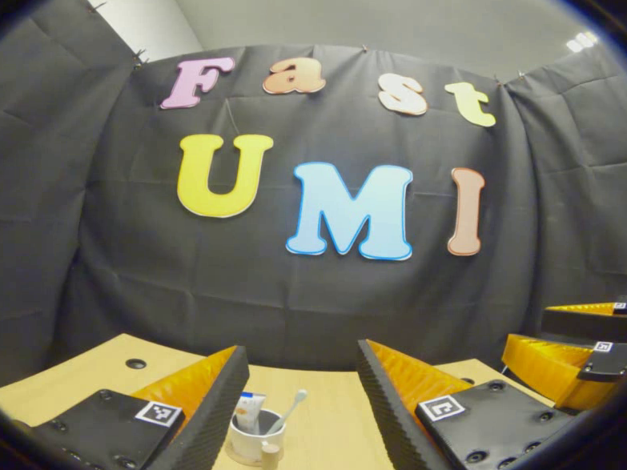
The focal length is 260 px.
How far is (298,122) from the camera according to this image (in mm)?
891

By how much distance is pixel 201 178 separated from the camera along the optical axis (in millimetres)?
831

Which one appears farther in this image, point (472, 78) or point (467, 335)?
point (472, 78)

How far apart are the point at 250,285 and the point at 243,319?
0.428 feet

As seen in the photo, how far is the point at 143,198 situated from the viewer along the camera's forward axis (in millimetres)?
800

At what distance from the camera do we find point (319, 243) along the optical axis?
82.5 cm

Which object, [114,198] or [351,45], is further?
[351,45]

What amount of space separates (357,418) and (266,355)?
409 mm

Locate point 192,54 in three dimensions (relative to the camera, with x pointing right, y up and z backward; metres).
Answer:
(-0.614, 1.088, -0.914)

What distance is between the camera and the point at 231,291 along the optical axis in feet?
2.571

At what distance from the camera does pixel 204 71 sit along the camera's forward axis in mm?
906

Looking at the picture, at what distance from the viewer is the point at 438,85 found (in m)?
0.928

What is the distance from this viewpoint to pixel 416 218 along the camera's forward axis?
2.744 feet

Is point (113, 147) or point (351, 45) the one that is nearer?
point (113, 147)

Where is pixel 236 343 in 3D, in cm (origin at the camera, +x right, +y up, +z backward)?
(-25.0, -41.3, -75.4)

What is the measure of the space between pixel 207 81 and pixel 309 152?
0.644 metres

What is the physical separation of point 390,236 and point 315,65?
3.042ft

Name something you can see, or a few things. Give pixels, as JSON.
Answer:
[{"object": "cup", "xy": [258, 445]}, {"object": "toothbrush", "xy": [301, 395]}, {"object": "desktop", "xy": [330, 448]}]
